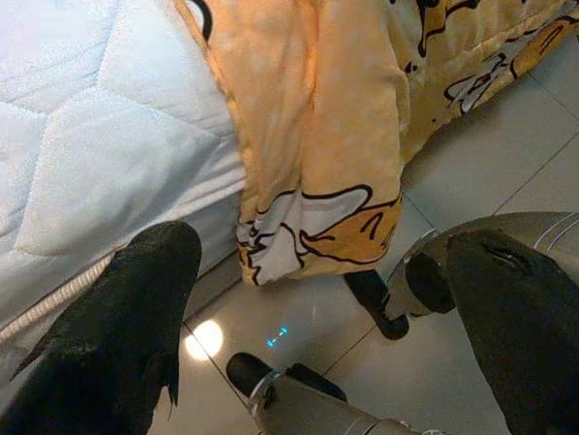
- i need the depth for the blanket at (345, 126)
- 30.0 cm
- distance camera the spot at pixel (475, 241)
- 9.0 cm
- The spot at pixel (205, 390) — depth?
- 73.1 cm
- Which is farther from the spot the photo was taken from, the spot at pixel (36, 83) or the spot at pixel (567, 170)?
- The spot at pixel (567, 170)
- Estimate the real-world distance between the spot at pixel (224, 16) and the spot at pixel (475, 241).
- 22.6 cm
